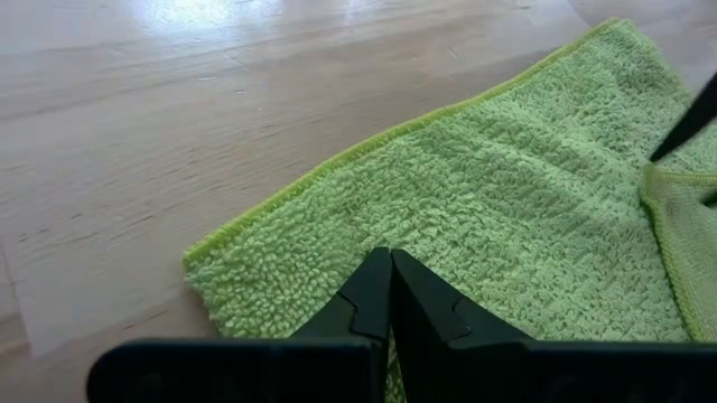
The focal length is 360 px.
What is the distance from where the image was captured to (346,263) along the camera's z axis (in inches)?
4.01

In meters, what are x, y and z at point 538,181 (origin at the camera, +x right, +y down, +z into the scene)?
(0.062, -0.008, 0.127)

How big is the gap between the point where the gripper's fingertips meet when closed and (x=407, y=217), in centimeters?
1.6

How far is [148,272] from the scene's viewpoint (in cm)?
8.3

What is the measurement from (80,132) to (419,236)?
9.6 cm

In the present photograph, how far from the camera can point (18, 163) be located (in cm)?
8.5

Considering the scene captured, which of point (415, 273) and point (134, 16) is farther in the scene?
point (134, 16)

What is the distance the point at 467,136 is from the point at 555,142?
0.128 ft

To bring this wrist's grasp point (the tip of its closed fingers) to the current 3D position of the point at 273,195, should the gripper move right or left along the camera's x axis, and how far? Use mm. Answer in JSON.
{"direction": "left", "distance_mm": 34}

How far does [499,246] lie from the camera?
116 mm

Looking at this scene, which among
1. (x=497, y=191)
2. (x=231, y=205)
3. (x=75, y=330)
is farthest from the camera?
(x=497, y=191)

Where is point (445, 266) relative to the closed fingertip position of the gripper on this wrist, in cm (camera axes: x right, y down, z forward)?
(1.5, 0.0, -0.1)

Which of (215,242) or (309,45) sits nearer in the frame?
(215,242)

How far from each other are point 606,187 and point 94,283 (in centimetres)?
16.5

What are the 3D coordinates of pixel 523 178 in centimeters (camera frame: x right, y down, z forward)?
(5.7, -0.9, 12.7)

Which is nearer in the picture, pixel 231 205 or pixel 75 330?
pixel 75 330

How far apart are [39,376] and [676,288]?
18.0cm

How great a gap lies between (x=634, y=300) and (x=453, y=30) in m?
0.12

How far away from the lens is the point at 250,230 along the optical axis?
3.77 inches

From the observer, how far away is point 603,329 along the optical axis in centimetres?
11.3

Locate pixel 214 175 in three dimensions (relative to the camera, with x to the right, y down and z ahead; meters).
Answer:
(-0.039, -0.008, 0.097)

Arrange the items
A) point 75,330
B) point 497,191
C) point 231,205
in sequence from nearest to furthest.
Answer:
point 75,330
point 231,205
point 497,191

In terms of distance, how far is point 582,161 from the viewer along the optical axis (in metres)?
0.14

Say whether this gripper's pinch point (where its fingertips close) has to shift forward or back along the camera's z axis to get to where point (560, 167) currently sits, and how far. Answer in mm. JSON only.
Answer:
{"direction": "forward", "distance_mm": 26}

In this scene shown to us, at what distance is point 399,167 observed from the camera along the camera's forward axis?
0.386 ft

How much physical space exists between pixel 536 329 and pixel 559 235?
35 millimetres

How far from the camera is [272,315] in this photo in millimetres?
91
